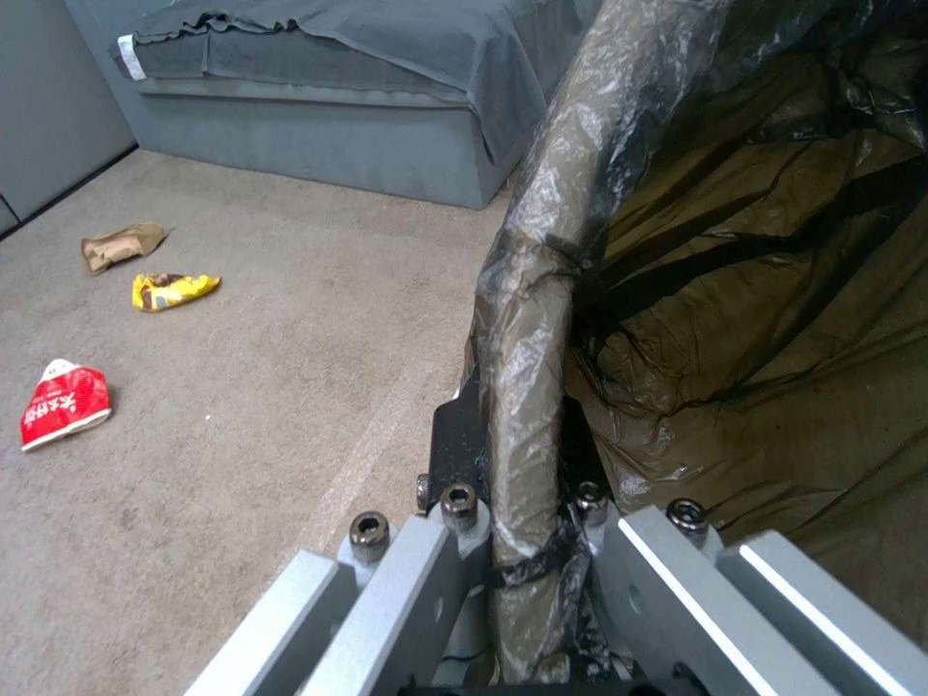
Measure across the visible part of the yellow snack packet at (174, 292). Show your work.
True size ≈ 16.0 cm
Edges: (132, 292), (209, 292)
Size in the image = 209 − 132 = 77 px
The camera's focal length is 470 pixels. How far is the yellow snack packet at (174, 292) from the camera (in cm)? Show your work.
Depth = focal length × true size / size in the image = 470 × 16.0 / 77 = 97.7 cm
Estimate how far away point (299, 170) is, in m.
1.15
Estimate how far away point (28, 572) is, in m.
0.59
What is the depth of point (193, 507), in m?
0.60
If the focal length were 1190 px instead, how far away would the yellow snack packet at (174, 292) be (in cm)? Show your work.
Depth = focal length × true size / size in the image = 1190 × 16.0 / 77 = 247.3 cm
